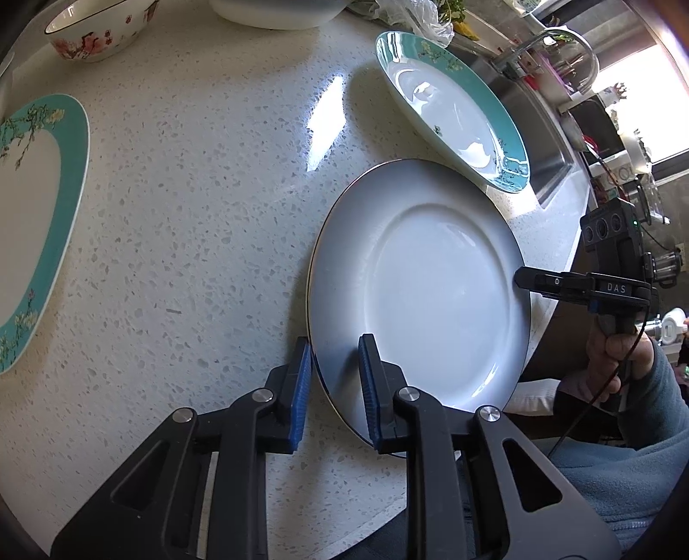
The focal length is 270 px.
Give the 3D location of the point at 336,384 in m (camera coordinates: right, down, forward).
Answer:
(0.001, 0.048, 0.117)

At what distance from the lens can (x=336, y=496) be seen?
0.120m

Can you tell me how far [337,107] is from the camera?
182mm

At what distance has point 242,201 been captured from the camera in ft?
0.450

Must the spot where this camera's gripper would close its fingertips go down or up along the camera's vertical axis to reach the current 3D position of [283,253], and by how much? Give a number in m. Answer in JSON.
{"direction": "up", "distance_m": 0.050}

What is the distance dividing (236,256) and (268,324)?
0.038 meters

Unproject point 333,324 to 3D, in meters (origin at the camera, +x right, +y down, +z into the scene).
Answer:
(0.000, 0.020, 0.122)

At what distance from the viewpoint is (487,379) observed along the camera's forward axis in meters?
0.167

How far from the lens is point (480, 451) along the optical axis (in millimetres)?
51

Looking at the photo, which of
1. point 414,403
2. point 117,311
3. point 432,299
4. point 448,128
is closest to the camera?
point 414,403

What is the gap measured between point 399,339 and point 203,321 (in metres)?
0.105

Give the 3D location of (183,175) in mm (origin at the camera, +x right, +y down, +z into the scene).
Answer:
(-86, -60, 125)

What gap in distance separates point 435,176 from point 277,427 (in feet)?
0.580

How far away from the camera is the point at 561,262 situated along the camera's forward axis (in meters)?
0.316

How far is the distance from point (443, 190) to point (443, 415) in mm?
153

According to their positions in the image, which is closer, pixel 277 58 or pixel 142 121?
pixel 142 121

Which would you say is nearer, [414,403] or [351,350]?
[414,403]

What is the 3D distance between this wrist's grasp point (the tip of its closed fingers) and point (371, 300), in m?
0.032

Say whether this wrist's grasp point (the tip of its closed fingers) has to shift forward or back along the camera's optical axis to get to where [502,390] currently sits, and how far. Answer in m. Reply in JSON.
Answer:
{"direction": "forward", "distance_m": 0.035}

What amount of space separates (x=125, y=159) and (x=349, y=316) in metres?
0.162

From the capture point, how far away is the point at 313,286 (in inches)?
4.77

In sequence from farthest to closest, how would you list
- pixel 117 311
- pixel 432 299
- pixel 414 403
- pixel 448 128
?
pixel 448 128 > pixel 432 299 > pixel 117 311 > pixel 414 403

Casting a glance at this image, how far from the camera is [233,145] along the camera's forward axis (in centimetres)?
14.1

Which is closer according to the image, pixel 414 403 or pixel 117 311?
pixel 414 403

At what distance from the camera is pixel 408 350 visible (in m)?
0.145

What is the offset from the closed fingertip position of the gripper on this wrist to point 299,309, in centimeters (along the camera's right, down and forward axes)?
(-1.8, -2.0, 0.8)

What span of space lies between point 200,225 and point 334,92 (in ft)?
0.525
